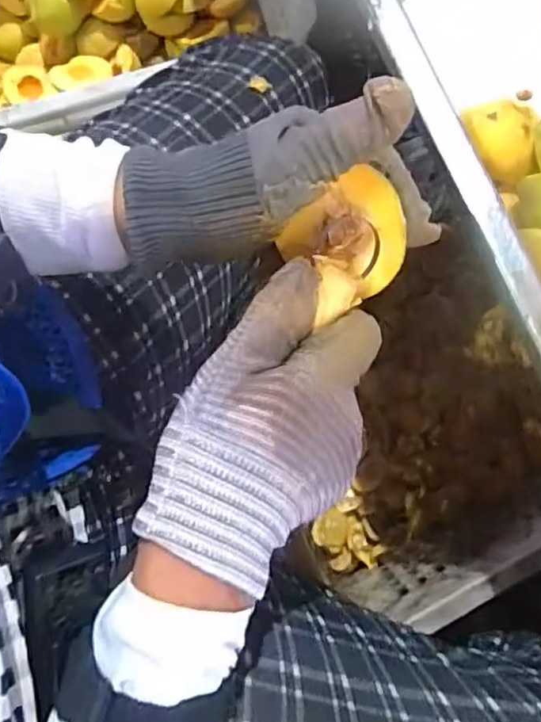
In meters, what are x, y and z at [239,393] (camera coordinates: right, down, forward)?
(-0.010, 0.011, 0.246)

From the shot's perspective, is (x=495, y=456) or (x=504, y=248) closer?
(x=504, y=248)

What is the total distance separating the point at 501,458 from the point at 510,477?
0.021 meters

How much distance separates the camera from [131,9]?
0.687 meters

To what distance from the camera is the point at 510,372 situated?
66.6 cm

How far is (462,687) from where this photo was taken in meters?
0.323

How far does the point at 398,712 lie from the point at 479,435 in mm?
403

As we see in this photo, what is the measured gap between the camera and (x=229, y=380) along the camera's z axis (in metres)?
0.250

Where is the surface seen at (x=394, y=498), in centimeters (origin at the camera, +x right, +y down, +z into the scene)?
(13.9, 14.3, 67.7)

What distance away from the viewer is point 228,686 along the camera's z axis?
0.260 metres

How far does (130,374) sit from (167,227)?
0.519 ft

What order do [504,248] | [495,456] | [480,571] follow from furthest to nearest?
1. [495,456]
2. [480,571]
3. [504,248]

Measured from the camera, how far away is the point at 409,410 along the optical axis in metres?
0.690

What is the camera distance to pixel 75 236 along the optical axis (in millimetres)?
281

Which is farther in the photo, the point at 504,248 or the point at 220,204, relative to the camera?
the point at 504,248

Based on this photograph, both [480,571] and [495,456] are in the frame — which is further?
[495,456]

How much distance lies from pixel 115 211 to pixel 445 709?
0.283m

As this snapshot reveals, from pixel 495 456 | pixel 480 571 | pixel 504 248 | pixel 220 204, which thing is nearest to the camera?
pixel 220 204

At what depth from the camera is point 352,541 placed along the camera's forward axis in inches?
26.46

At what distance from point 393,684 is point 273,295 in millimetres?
213

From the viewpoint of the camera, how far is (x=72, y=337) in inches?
15.29

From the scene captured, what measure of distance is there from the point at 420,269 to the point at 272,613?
490 millimetres

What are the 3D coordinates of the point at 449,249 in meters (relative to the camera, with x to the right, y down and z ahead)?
(0.228, -0.144, 0.736)
